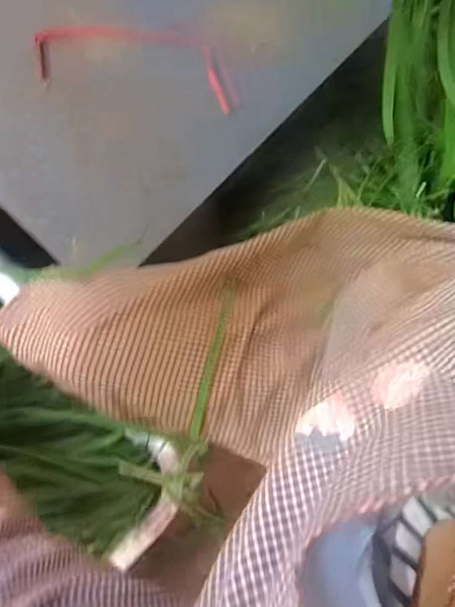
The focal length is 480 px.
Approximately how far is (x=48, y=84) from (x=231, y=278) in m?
0.343

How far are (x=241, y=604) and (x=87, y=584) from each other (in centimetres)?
17.3

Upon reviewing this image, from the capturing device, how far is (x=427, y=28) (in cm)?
34.9

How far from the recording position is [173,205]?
2.008 ft

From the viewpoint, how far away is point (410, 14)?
1.147 feet

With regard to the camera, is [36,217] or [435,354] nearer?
[435,354]

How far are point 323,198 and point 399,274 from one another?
0.333m

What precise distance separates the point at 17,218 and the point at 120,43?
254 mm

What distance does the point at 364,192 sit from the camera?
0.771m

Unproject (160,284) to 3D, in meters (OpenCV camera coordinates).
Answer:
(-0.070, -0.022, 0.518)

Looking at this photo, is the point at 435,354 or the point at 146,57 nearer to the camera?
the point at 435,354

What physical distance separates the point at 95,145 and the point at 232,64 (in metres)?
0.200

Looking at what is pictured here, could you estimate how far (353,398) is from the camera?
1.024 ft

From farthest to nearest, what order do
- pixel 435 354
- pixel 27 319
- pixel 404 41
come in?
pixel 27 319 > pixel 404 41 > pixel 435 354

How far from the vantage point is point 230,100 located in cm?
58.8

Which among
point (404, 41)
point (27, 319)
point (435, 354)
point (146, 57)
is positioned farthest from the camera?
point (146, 57)

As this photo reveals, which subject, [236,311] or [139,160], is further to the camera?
[139,160]

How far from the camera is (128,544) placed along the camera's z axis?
23.53 inches

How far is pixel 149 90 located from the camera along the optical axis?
595mm

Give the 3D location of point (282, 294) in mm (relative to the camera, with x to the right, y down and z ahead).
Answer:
(61, -11, 526)

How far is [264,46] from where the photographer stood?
23.19 inches

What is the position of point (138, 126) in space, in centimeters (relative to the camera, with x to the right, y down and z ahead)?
(-11.3, -22.5, 60.4)

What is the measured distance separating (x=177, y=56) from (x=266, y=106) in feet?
0.414
